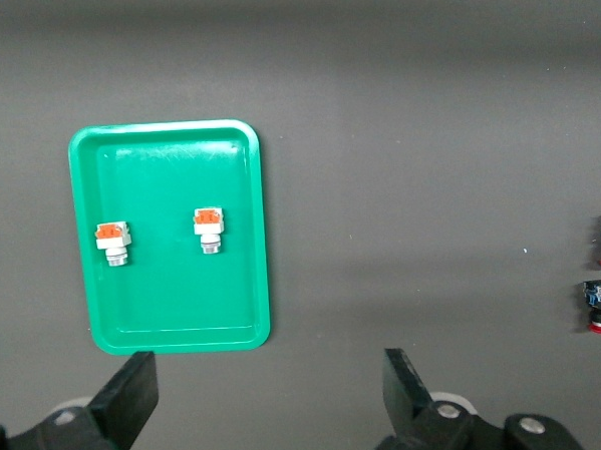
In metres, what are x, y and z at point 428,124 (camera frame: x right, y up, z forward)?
(0.184, 0.143, 0.557)

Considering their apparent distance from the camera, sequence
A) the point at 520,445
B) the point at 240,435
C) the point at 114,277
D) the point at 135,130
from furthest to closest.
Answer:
the point at 240,435
the point at 114,277
the point at 135,130
the point at 520,445

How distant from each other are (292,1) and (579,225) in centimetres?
52.7

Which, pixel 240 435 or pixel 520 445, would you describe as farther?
pixel 240 435

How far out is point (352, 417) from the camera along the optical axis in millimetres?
617

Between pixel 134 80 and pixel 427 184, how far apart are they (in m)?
0.45

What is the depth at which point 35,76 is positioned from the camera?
0.54 m

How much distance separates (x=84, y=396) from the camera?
0.61 meters

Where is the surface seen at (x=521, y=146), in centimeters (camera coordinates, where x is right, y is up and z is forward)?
(31.9, 11.3, 56.2)

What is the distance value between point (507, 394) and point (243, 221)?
0.50 m

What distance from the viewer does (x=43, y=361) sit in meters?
0.60

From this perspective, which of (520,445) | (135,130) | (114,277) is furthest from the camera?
(114,277)

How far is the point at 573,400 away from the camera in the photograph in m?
0.62

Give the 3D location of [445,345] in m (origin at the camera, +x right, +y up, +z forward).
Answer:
(0.226, -0.187, 0.602)

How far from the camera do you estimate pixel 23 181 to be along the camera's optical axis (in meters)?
0.56

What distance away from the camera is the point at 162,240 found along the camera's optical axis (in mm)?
575

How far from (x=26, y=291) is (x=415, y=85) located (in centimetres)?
65.6

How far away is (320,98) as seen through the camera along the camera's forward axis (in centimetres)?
55.2

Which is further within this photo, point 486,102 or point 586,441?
point 586,441

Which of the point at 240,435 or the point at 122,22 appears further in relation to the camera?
the point at 240,435

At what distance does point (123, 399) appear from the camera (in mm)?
121

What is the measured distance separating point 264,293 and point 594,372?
0.53 metres

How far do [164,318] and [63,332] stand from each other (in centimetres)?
16.2
